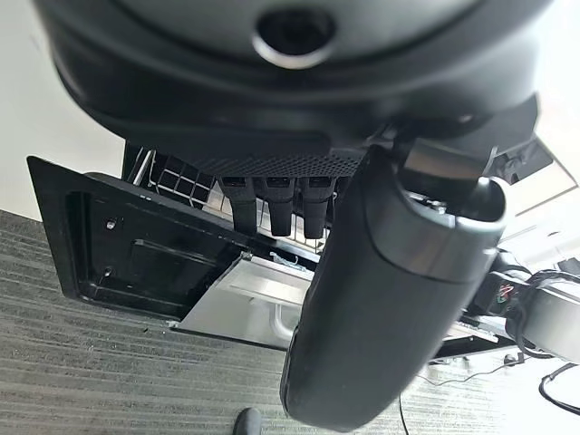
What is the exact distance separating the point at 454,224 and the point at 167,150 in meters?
0.062

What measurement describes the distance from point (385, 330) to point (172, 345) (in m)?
0.744

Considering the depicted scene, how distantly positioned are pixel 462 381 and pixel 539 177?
3.527 ft

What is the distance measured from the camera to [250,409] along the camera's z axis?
70.0cm

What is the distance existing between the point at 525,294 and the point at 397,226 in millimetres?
316

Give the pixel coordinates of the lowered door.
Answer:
(136,254)

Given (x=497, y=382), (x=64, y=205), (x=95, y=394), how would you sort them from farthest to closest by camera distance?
(x=497, y=382) → (x=95, y=394) → (x=64, y=205)

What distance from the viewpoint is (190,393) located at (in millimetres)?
648

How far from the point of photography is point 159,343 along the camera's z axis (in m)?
0.657

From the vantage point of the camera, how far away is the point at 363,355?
7.0 centimetres

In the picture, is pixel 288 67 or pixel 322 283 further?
pixel 322 283

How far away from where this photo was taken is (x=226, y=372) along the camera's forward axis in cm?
70.7

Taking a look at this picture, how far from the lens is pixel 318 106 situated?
51mm

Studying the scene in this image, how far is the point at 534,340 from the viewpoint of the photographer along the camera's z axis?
0.880 ft

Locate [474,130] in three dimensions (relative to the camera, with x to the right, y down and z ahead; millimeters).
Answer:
(32, -18, 51)

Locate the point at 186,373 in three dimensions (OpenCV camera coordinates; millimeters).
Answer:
(-283, 353, 660)

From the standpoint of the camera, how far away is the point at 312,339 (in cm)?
7.6

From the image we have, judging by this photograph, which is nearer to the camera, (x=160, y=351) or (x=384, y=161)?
(x=384, y=161)
